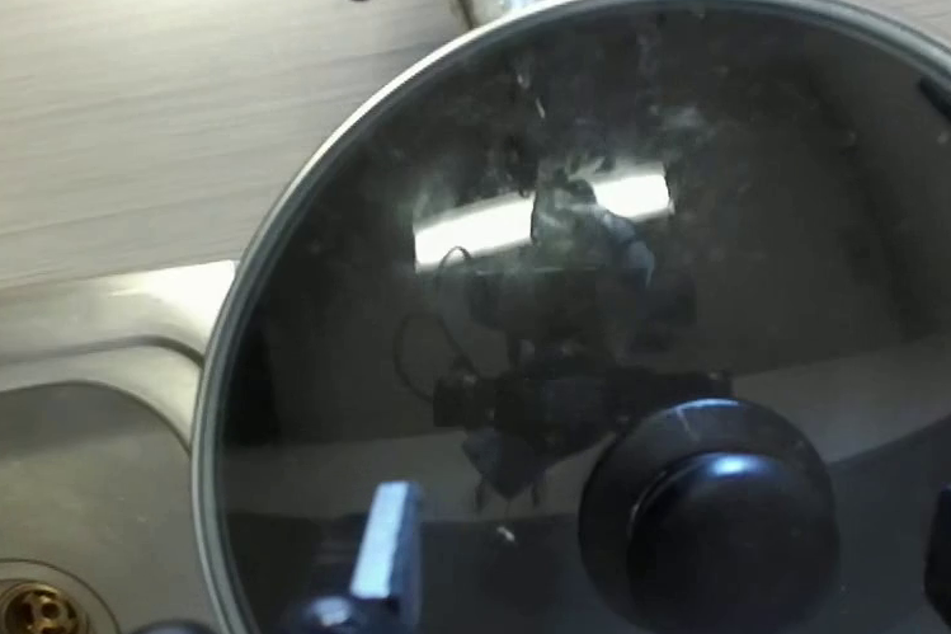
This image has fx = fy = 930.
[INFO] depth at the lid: 0.218 meters
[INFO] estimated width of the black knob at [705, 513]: 0.057 meters
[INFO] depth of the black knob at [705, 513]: 0.191 meters
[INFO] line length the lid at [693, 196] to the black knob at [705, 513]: 0.077 meters
